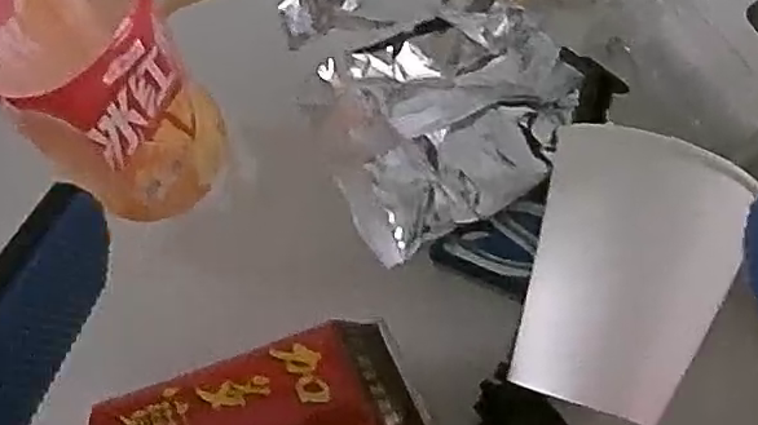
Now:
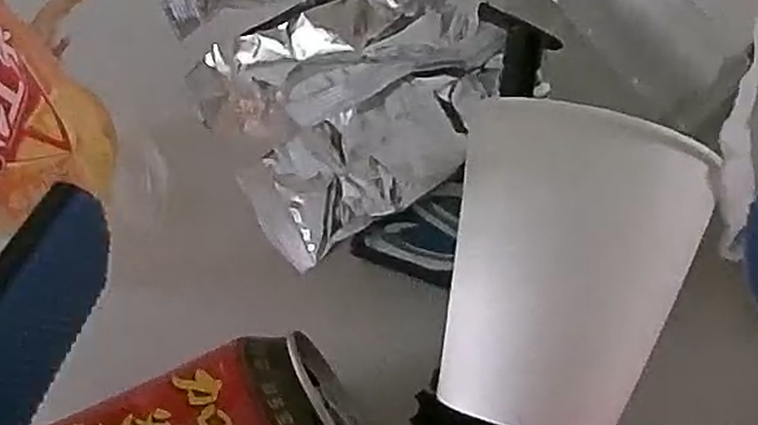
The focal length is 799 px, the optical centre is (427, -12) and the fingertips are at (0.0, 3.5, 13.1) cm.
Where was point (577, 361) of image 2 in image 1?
[635, 353]
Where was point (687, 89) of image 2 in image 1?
[734, 135]
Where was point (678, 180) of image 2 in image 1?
[730, 204]
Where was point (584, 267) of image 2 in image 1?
[648, 271]
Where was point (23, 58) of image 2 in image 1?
[170, 50]
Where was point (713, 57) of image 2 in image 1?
out of view
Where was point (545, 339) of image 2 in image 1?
[612, 329]
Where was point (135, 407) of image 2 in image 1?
[233, 374]
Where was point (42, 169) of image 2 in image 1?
[168, 151]
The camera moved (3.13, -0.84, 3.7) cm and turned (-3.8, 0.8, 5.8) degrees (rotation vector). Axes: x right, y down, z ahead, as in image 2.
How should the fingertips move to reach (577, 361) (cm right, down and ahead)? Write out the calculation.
Match in image 1: (635, 353)
Lens distortion: large, but it has little effect on this depth
Corrected for the turn = (635, 353) rotated by (3.8, -0.8, -5.8) degrees = (650, 268)
Shift in y = 268 - 361 = -93 px
Pixels from centre = 268 - (-12) = 280 px
Depth = (focal length * move down - pixels from centre * move ahead) / shift = (799 * (-0.84) - 280 * 3.7) / (-93) = (-671.16 - 1036) / (-93) = -1707.16 / (-93) = 18.4 cm
Right of the camera ~ 3.8 cm
Down from the camera ~ 9.5 cm
Offset = (right, down, depth) - fingertips = (3.8, 9.5, 18.4) - (0.0, 3.5, 13.1) = (3.8, 6.0, 5.3) cm
Between the fingers? no
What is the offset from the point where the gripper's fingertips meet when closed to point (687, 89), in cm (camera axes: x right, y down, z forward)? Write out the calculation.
Match in image 1: (734, 135)
Lens distortion: too large to triangulate
Depth ~ 26.6 cm
Right of the camera ~ 9.0 cm
Down from the camera ~ 3.5 cm
Offset = (right, down, depth) - fingertips = (9.0, 3.5, 26.6) - (0.0, 3.5, 13.1) = (9.0, 0.0, 13.5) cm
Between the fingers? no
